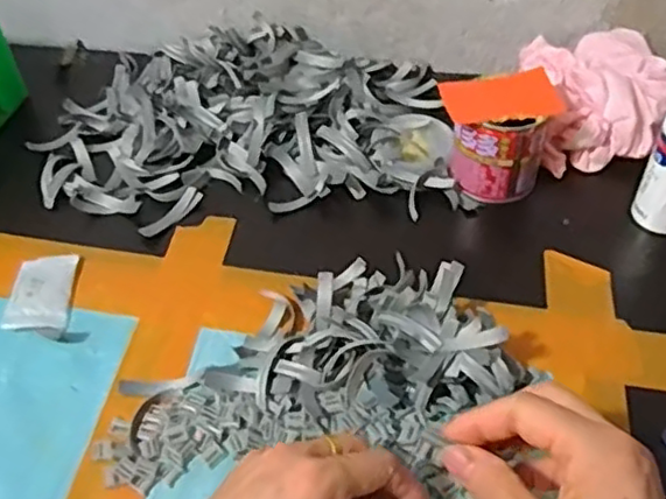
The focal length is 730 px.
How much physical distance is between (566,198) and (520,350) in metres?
0.150

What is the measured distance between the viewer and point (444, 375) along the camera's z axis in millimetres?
417

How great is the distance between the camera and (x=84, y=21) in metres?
0.692

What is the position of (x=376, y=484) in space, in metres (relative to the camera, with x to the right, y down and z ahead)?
(0.020, 0.110, 0.341)

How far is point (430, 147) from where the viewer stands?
1.883ft

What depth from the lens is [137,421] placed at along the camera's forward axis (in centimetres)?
42.1

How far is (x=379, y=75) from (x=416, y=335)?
306 mm

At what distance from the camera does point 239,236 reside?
1.750 ft

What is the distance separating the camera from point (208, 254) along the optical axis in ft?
1.704

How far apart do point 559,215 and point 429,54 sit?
0.199 metres

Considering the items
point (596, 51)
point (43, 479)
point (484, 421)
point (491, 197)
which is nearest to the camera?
point (484, 421)

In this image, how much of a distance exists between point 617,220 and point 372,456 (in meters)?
0.296

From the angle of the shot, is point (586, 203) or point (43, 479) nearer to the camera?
point (43, 479)

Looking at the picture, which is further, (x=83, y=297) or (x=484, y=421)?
(x=83, y=297)

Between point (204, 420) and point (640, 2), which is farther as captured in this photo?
point (640, 2)

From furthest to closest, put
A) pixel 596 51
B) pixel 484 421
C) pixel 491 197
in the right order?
pixel 596 51 → pixel 491 197 → pixel 484 421

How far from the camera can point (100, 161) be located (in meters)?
0.591

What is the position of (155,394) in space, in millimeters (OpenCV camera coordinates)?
(-106, 87, 433)

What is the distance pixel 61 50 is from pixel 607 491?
63.0cm

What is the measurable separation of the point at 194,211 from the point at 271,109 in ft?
0.346

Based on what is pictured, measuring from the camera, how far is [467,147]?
20.43 inches

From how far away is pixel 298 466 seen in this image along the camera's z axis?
0.323 meters

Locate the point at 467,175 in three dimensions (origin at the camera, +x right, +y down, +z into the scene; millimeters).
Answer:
(102, -56, 556)
